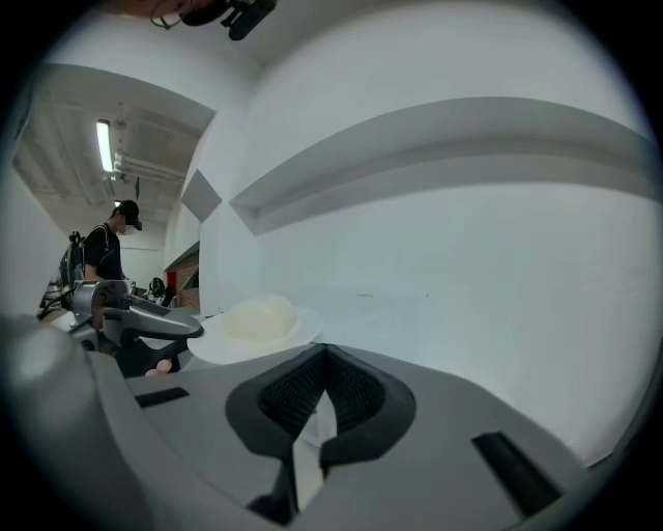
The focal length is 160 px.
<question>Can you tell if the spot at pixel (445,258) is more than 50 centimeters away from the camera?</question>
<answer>Nope.</answer>
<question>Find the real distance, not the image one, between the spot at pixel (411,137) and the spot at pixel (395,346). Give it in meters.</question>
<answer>About 0.593 meters.</answer>
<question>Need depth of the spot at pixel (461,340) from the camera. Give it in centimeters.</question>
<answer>About 30.7 centimeters.</answer>
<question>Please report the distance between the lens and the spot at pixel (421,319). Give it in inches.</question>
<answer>About 14.5 inches.</answer>
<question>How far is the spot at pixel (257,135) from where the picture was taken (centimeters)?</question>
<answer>About 56.5 centimeters.</answer>
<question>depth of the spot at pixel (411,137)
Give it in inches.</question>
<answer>About 13.2 inches.</answer>
